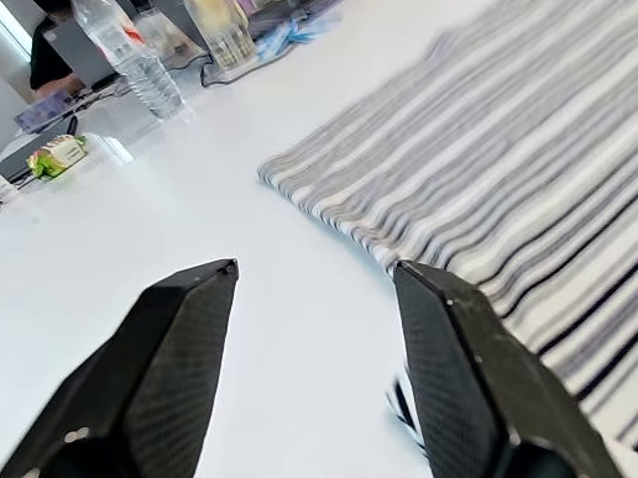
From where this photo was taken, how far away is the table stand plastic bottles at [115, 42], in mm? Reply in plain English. Seen from the camera, the table stand plastic bottles at [115, 42] lies at a depth of 563 millimeters.
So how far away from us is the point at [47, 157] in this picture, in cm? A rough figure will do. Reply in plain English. The camera sees the point at [47, 157] at a depth of 67 centimeters.
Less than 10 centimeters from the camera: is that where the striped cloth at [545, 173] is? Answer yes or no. No
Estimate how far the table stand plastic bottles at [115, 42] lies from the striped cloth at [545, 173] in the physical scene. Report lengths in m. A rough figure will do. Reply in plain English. The 3D distance between the striped cloth at [545, 173] and the table stand plastic bottles at [115, 42] comes to 0.61 meters.
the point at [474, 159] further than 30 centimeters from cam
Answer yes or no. No
